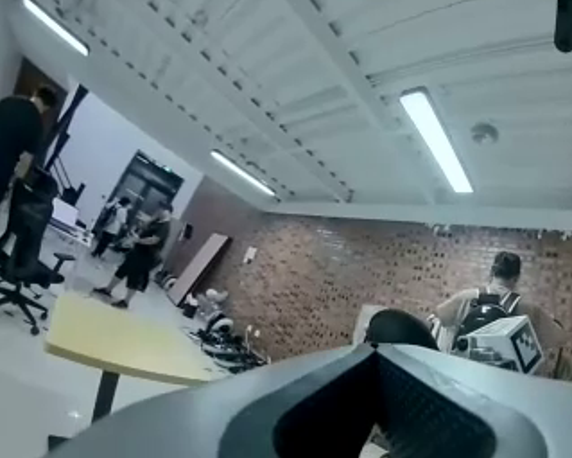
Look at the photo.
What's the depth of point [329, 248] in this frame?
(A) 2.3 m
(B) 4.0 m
B

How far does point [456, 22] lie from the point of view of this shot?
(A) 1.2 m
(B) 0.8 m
A

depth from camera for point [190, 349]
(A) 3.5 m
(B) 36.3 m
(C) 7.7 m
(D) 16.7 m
A

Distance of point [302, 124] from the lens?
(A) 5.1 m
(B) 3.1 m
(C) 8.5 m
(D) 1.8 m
B

